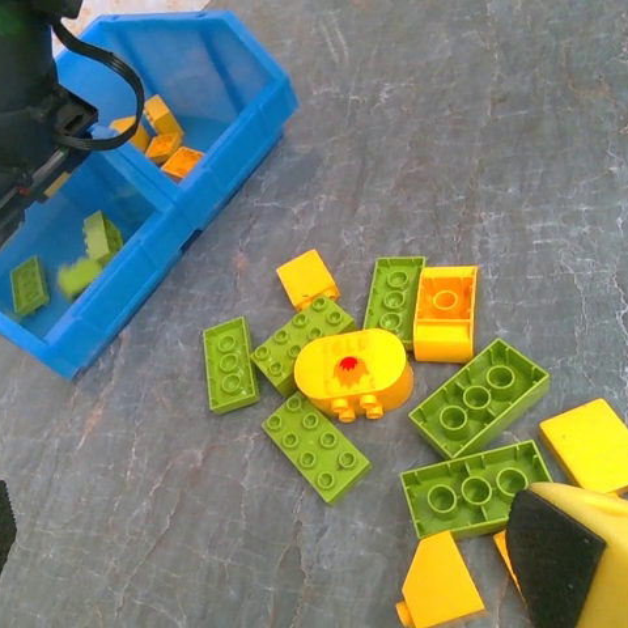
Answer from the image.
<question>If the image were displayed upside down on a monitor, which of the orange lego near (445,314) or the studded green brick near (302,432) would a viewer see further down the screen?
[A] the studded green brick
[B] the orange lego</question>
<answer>B</answer>
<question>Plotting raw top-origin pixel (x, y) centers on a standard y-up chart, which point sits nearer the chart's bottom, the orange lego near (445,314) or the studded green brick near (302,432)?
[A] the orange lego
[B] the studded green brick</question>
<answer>A</answer>
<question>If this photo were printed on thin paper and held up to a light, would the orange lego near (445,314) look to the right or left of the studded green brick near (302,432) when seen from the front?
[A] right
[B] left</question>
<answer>A</answer>
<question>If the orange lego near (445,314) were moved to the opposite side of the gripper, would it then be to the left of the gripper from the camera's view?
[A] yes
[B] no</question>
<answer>A</answer>
